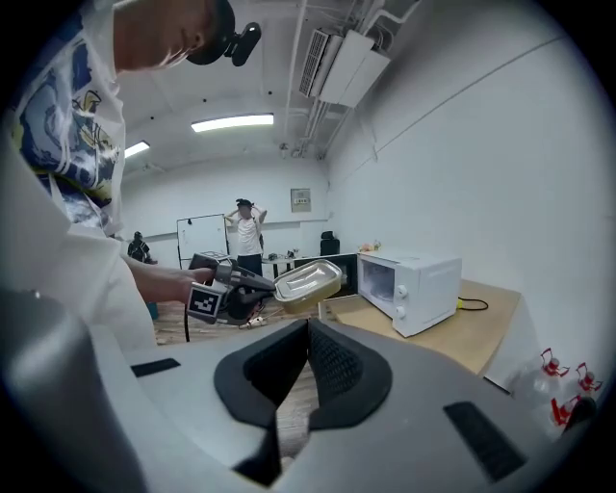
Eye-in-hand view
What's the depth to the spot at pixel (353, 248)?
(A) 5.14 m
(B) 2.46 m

(B)

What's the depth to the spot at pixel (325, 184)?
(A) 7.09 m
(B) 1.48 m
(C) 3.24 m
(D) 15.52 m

(C)

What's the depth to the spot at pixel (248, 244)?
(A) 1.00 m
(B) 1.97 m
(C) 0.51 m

(B)

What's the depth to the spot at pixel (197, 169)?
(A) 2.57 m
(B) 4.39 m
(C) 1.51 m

(A)

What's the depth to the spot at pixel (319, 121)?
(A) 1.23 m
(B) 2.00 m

(B)

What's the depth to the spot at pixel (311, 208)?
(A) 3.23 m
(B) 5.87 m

(A)

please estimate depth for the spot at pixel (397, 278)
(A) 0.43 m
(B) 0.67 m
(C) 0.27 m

(A)

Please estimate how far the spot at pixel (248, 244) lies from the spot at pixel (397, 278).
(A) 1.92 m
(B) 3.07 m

(A)

